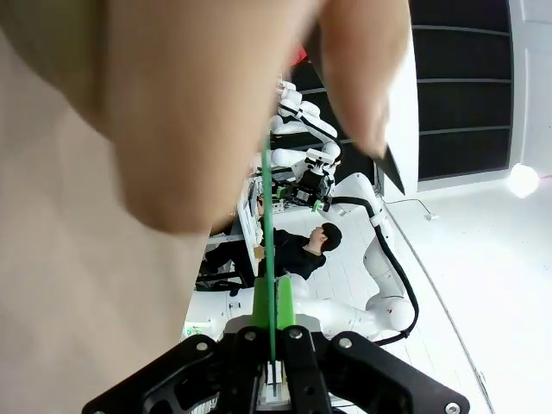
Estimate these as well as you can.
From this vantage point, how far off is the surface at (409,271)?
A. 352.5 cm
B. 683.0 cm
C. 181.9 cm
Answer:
A.
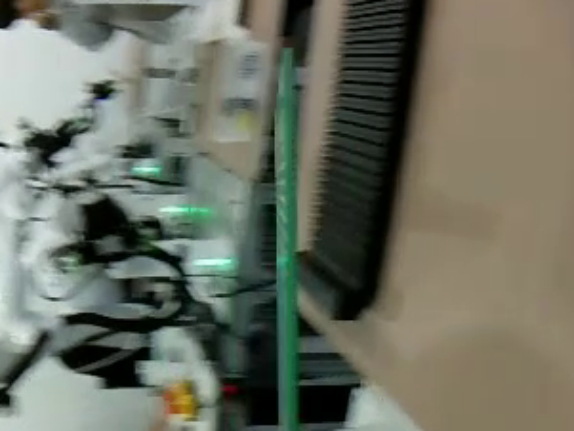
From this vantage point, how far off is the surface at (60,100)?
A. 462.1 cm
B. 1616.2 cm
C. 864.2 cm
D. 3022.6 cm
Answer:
A.
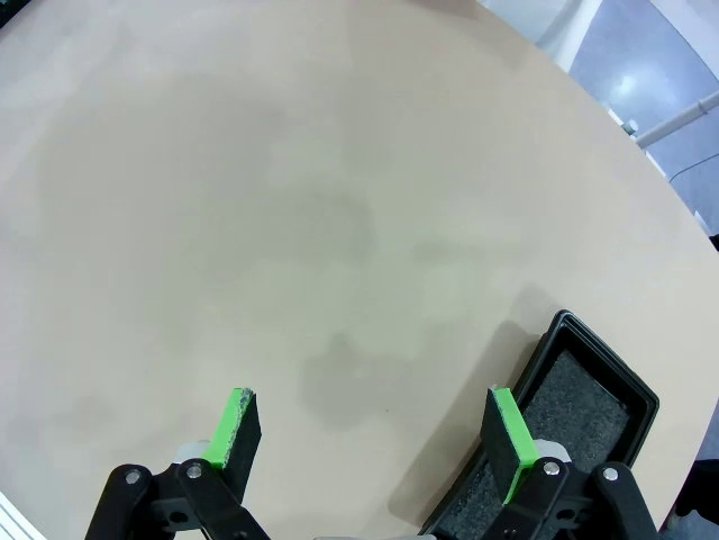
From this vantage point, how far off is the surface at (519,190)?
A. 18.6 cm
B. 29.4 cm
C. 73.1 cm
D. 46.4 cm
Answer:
B.
